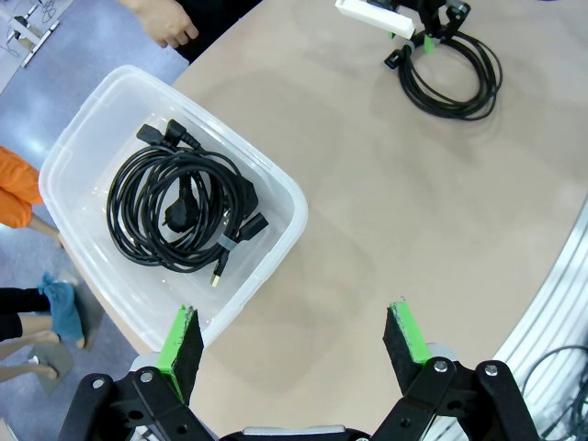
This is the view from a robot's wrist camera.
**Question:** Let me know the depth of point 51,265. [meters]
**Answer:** 1.513 meters from the camera.

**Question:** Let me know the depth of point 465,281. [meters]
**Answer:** 0.358 meters from the camera.

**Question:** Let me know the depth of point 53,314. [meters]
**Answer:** 1.262 meters from the camera.

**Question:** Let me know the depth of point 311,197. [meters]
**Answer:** 0.405 meters from the camera.

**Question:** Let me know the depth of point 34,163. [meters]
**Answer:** 1.675 meters from the camera.

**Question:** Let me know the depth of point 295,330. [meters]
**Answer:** 0.381 meters from the camera.

